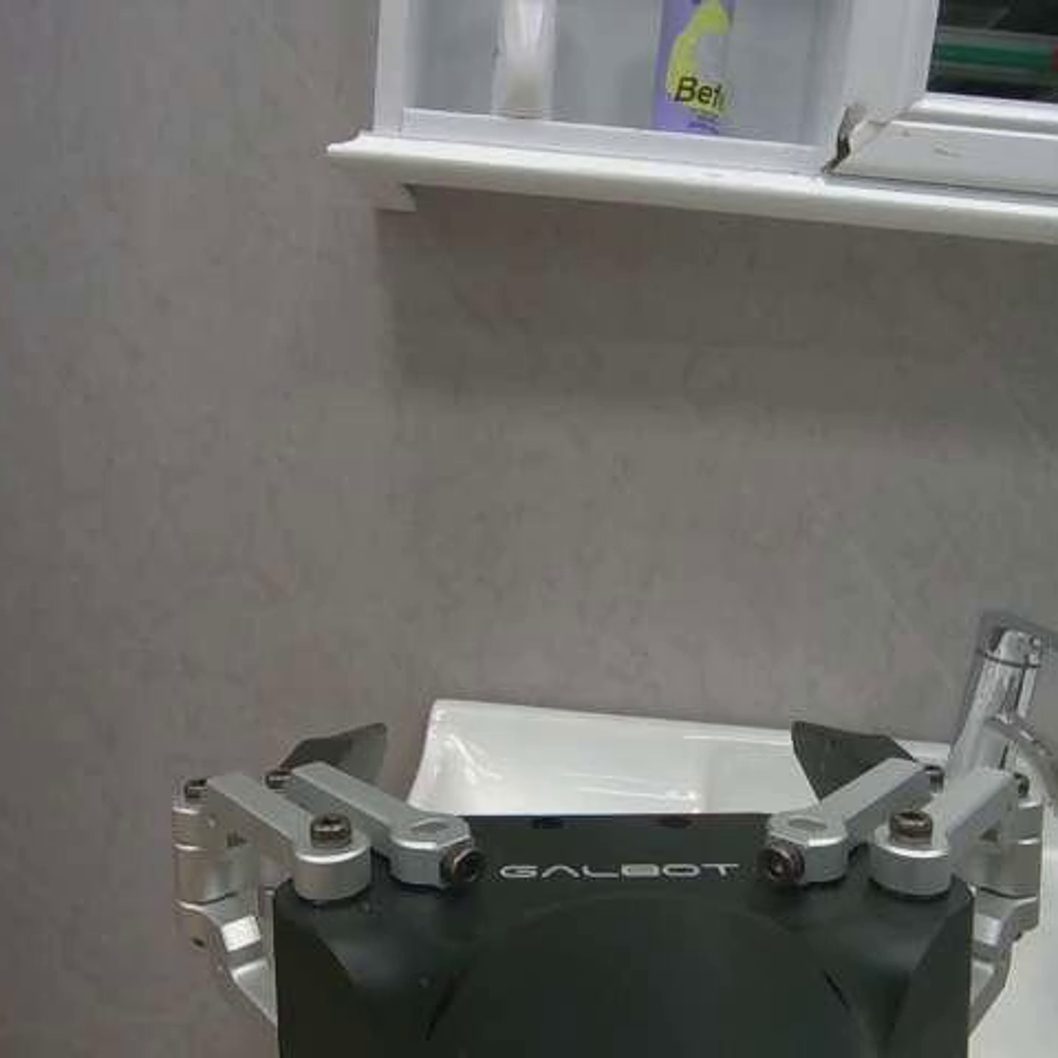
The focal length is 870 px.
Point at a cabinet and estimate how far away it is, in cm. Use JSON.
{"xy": [609, 175], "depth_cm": 50.0}
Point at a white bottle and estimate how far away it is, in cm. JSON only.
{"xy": [525, 49], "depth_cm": 51.1}
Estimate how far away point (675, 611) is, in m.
0.665
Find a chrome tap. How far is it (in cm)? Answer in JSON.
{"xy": [1017, 706], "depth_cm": 57.5}
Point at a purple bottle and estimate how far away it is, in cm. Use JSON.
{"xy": [702, 54], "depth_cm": 52.4}
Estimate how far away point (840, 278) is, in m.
0.622
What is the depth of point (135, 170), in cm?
62.2
